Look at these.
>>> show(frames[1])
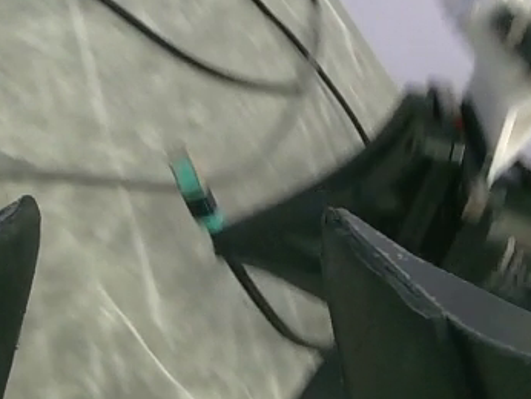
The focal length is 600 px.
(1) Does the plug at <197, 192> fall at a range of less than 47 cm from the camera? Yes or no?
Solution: Yes
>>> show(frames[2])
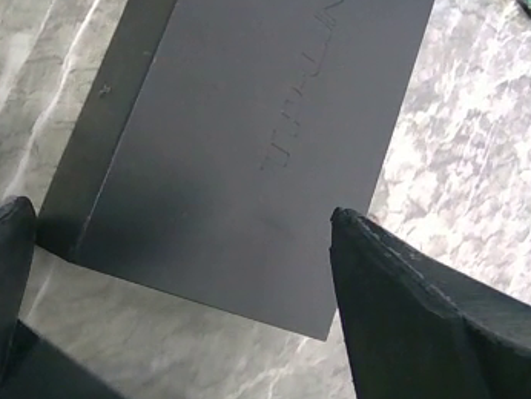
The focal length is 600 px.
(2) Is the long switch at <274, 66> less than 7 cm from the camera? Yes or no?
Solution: No
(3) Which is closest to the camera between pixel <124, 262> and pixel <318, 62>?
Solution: pixel <124, 262>
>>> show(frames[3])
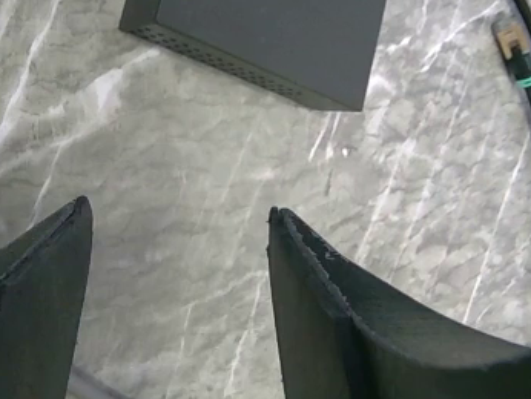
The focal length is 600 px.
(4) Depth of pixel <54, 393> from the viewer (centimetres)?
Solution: 11.6
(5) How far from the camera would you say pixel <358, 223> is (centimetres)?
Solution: 28.7
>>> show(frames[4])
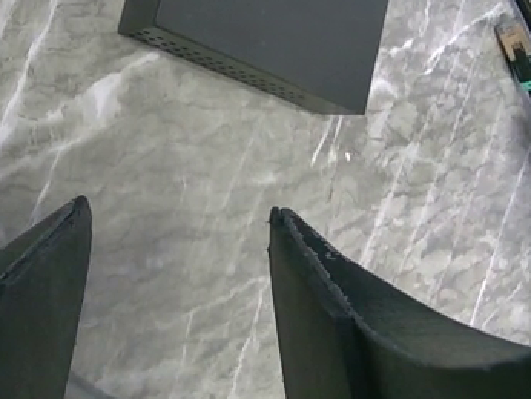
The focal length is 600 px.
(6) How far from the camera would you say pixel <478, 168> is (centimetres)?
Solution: 34.2
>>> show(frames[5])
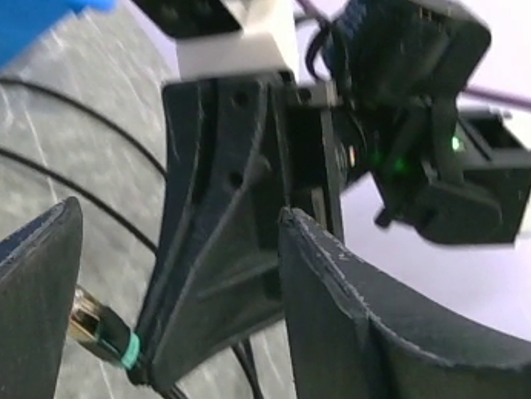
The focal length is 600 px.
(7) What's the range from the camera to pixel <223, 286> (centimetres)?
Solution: 23.3
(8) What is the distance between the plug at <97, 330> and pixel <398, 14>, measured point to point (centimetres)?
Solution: 19.2
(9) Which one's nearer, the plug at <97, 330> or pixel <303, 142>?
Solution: plug at <97, 330>
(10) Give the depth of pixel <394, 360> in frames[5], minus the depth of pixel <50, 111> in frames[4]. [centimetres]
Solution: -11.5
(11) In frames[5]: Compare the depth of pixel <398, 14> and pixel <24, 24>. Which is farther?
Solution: pixel <24, 24>
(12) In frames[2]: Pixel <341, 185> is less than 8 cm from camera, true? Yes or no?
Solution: No
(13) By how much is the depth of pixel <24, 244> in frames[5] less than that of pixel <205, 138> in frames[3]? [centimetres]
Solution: 11.5
